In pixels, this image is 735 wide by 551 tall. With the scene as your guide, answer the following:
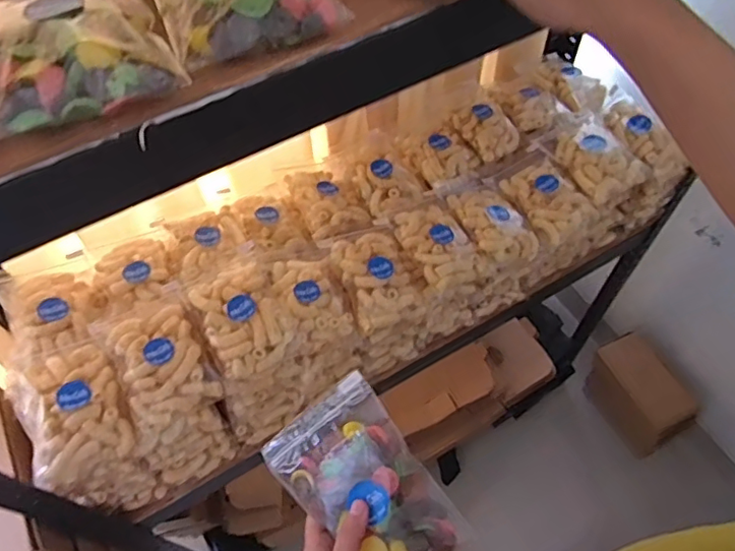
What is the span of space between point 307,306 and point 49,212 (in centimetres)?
46.8

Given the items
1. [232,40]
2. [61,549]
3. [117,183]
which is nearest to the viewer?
[232,40]

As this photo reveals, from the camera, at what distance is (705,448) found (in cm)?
130.7

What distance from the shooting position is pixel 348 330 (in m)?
0.619

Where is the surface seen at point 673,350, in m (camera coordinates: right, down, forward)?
(0.690, 0.168, 1.271)

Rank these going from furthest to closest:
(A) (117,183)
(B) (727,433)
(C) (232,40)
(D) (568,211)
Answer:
(B) (727,433) > (A) (117,183) > (D) (568,211) > (C) (232,40)

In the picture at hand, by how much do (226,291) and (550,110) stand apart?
1.668 feet

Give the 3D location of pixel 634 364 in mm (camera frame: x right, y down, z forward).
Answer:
(594, 198, 1254)

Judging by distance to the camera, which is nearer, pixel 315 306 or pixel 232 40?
pixel 232 40

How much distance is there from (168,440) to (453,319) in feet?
1.213

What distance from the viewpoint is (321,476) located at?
411 mm

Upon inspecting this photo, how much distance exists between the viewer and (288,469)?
1.389 feet

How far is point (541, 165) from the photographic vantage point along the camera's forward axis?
0.753 meters

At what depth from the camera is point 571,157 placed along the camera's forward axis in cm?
72.7

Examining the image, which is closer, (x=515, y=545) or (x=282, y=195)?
(x=282, y=195)

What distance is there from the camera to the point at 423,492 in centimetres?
40.4

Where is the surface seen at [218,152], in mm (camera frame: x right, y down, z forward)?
(-241, -198, 919)

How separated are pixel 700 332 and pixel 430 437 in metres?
0.622

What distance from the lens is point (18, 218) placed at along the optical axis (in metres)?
0.808

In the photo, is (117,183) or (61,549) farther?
(117,183)

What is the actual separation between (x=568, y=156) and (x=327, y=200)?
0.316 meters

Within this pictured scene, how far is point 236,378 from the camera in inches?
22.56

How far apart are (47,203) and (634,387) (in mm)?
1176
